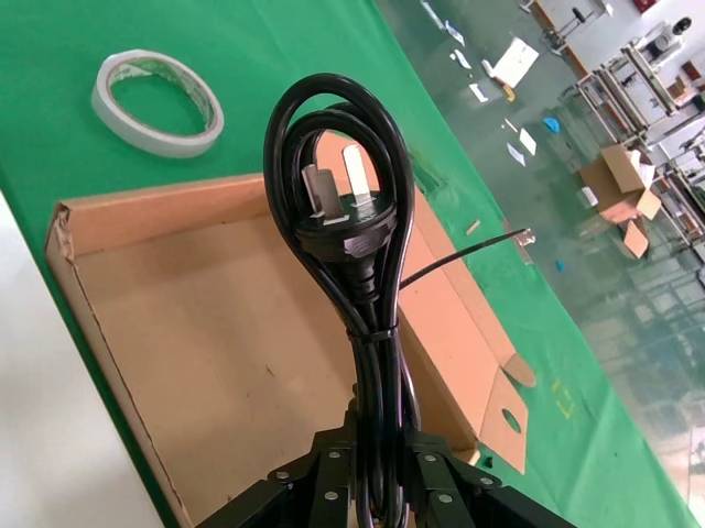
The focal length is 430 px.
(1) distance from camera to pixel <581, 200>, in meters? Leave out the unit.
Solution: 3.962
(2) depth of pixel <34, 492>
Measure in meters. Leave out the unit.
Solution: 0.190
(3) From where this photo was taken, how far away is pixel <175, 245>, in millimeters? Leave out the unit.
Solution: 289
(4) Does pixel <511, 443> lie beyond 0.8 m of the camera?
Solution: no
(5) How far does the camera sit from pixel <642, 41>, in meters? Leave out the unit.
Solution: 5.826
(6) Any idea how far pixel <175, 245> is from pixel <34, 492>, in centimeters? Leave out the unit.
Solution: 15.3
